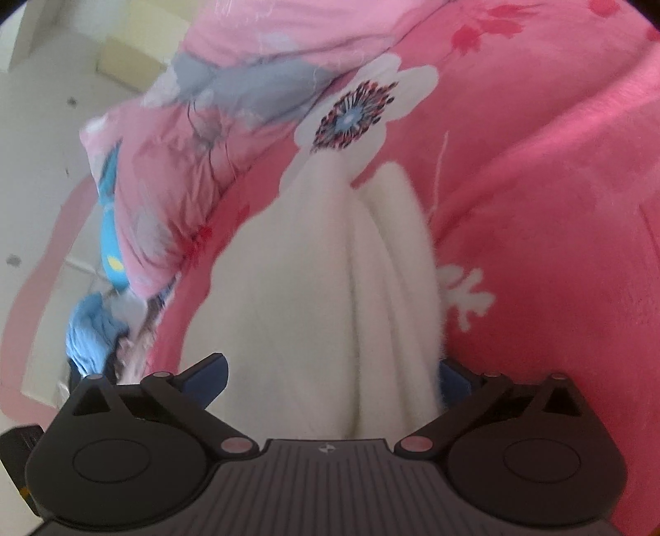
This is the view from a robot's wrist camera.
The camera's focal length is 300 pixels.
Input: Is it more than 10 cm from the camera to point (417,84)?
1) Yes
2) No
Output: 1) Yes
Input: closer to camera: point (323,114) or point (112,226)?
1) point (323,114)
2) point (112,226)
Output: 1) point (323,114)
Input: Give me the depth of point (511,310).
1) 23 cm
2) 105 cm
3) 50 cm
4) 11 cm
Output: 4) 11 cm
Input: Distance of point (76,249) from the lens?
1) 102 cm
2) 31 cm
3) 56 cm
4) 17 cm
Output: 1) 102 cm
